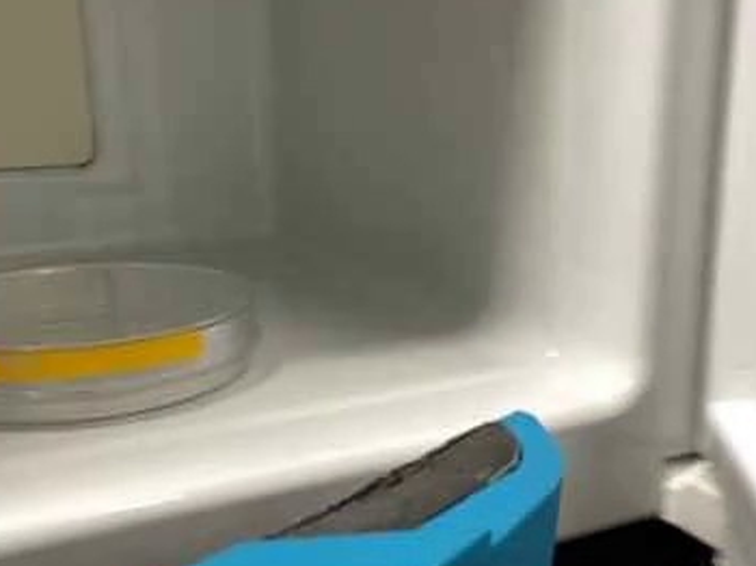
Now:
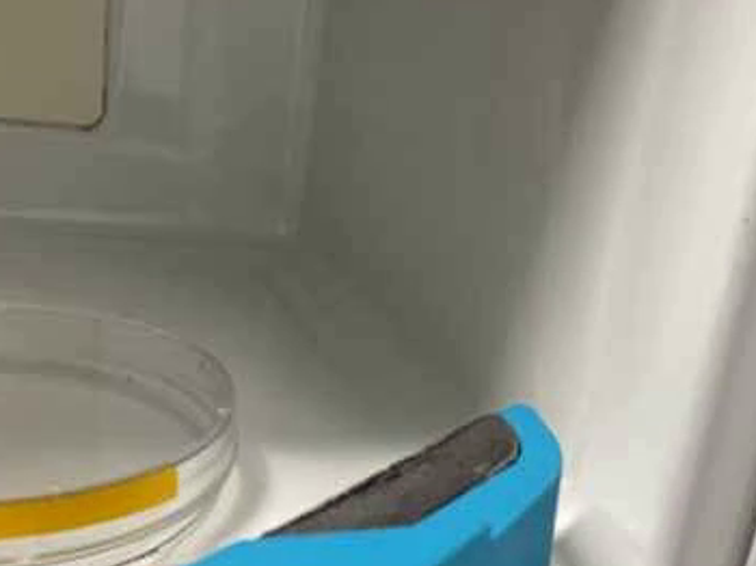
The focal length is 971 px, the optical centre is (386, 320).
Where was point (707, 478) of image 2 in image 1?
[661, 288]
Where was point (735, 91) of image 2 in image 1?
[627, 3]
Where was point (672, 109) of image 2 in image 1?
[585, 30]
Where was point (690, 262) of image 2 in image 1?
[619, 133]
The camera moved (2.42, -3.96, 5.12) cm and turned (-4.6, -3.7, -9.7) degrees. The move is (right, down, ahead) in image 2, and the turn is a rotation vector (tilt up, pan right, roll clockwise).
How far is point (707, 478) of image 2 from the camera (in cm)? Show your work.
Match in image 1: (661, 288)
Lens distortion: small
Corrected for the turn = (661, 288) rotated by (4.6, 3.7, 9.7) degrees = (739, 262)
Parallax in y = 262 - 478 = -216 px
Pixels from centre = 262 - 320 = -58 px
Depth = (focal length · move down - pixels from centre · move ahead) / parallax = (971 · (-3.96) - (-58) · 5.12) / (-216) = (-3845.16 - (-296.96)) / (-216) = -3548.2 / (-216) = 16.4 cm
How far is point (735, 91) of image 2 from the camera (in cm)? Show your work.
Match in image 1: (627, 3)
Lens distortion: small
Corrected for the turn = (627, 3) rotated by (4.6, 3.7, 9.7) degrees = (762, -39)
Parallax in y = -39 - 91 = -130 px
Pixels from centre = -39 - 320 = -359 px
Depth = (focal length · move down - pixels from centre · move ahead) / parallax = (971 · (-3.96) - (-359) · 5.12) / (-130) = (-3845.16 - (-1838.08)) / (-130) = -2007.08 / (-130) = 15.4 cm
